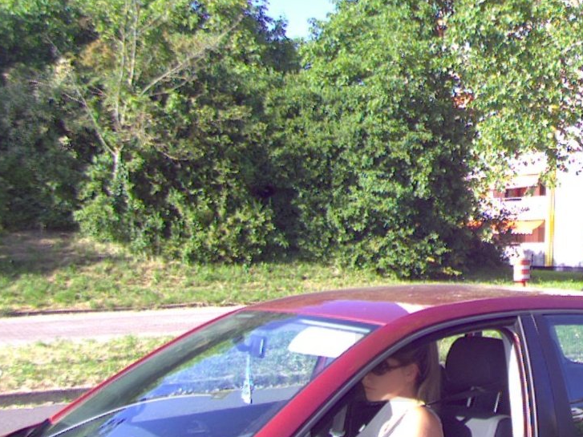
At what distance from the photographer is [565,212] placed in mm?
45683

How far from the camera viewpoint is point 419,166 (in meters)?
22.8

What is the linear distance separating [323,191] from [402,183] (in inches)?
89.5

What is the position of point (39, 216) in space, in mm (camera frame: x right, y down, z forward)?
(-5884, 5, 20843)

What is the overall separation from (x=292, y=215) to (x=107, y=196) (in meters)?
5.06

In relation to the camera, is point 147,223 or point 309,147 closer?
point 147,223

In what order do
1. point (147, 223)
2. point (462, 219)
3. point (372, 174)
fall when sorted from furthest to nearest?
point (462, 219) > point (372, 174) > point (147, 223)

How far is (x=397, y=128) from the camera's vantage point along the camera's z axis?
2261cm

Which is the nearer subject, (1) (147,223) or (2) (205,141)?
(1) (147,223)

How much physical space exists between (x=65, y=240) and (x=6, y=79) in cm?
522

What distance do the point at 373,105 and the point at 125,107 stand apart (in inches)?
259

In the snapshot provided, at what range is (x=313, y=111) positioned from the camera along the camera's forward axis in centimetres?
2346

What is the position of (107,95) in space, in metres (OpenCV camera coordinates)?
(-4.47, -2.93, 21.57)

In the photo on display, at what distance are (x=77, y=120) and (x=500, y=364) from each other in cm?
1892

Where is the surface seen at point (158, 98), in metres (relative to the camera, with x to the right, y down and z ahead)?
(-3.27, -2.94, 21.82)

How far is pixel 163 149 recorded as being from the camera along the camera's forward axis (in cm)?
2185

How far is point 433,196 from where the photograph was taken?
927 inches

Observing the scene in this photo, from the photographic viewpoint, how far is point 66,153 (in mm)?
20894

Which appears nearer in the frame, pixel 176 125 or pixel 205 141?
pixel 176 125

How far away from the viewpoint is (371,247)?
72.4ft

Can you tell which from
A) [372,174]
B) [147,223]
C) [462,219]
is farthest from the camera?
[462,219]

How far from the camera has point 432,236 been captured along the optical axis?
945 inches

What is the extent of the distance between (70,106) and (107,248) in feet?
13.5
